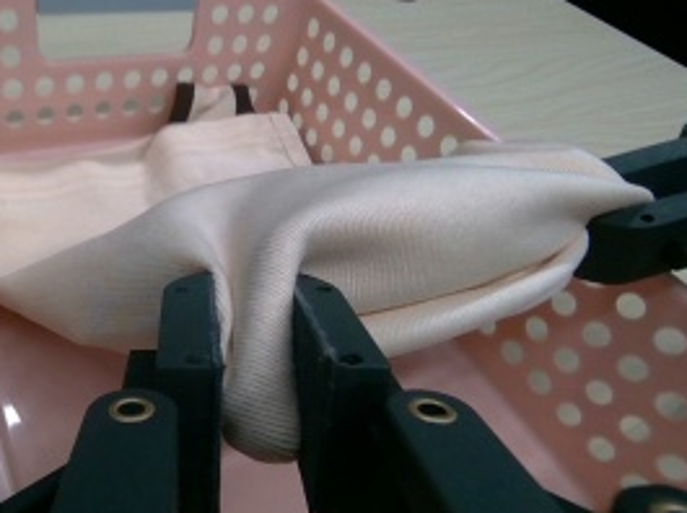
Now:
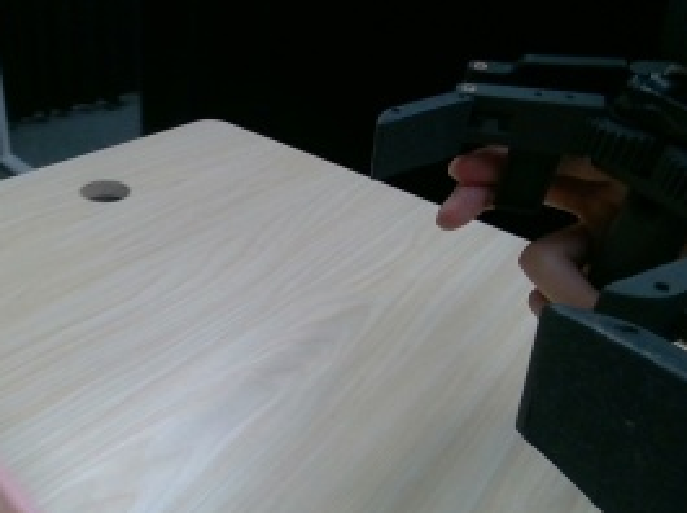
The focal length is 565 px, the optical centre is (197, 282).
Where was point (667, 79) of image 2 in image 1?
moved
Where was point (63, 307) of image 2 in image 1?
hidden
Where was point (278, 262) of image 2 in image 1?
[562, 92]
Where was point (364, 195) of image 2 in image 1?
[655, 67]
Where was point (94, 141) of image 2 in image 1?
hidden
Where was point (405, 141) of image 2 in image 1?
moved
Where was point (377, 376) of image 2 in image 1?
hidden
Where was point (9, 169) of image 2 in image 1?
hidden
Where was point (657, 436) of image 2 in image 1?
on the gripper
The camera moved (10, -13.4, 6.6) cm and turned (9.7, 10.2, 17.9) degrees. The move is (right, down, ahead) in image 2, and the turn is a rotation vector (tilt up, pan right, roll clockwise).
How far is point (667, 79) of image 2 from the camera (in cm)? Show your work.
Match in image 1: it moved, so can't triangulate
Estimated depth ~ 18.8 cm
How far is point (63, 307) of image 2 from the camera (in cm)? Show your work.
Match in image 1: hidden, so can't triangulate
Estimated depth ~ 41.5 cm
